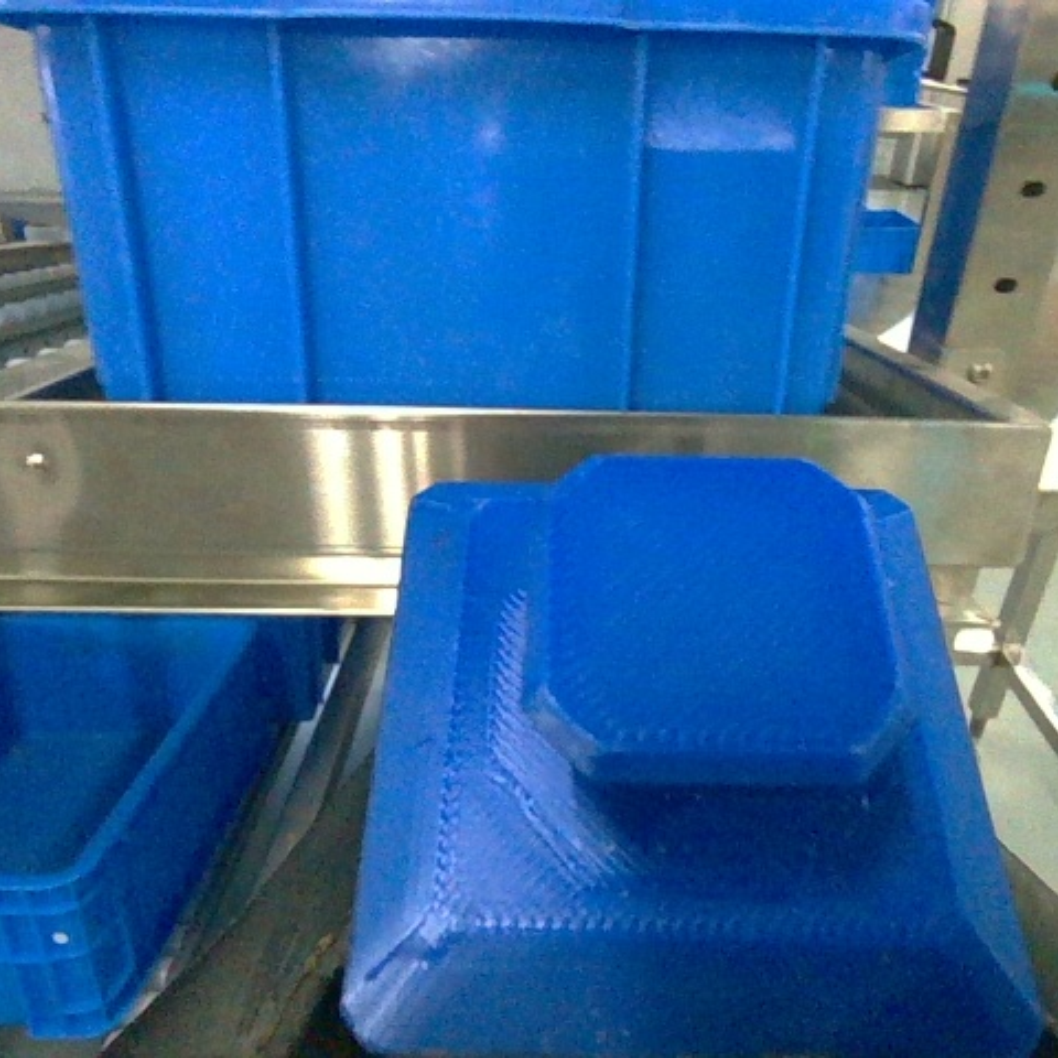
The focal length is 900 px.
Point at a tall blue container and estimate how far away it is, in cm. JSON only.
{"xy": [479, 199], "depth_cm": 34.2}
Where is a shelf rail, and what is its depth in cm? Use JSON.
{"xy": [170, 497], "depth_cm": 37.8}
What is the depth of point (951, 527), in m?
0.398
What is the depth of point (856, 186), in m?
0.350
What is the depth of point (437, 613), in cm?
6.7
